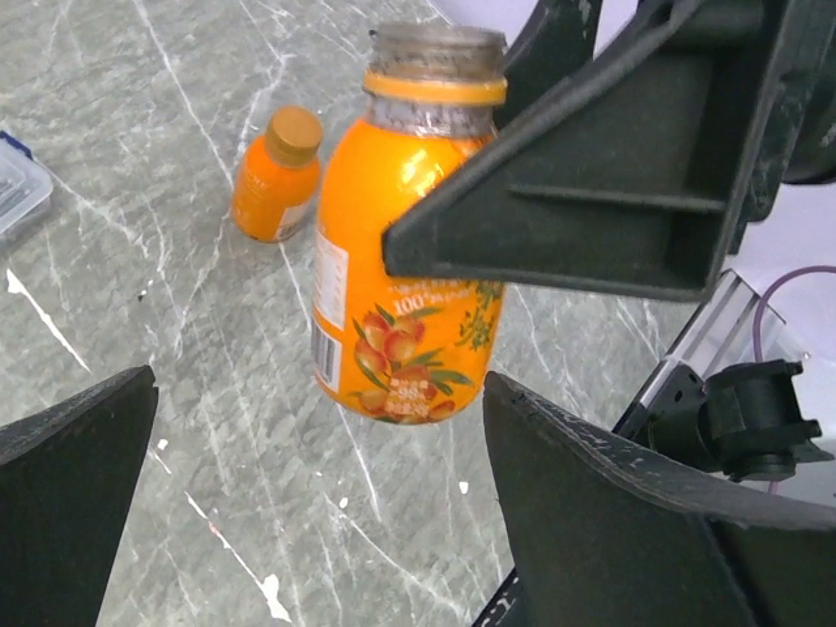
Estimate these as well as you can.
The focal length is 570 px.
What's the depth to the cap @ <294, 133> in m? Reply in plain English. Estimated at 0.409 m.
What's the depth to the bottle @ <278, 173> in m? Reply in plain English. Estimated at 0.428 m.
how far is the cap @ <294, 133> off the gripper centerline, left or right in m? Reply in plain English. For the cap @ <294, 133>: 0.030 m to the left.
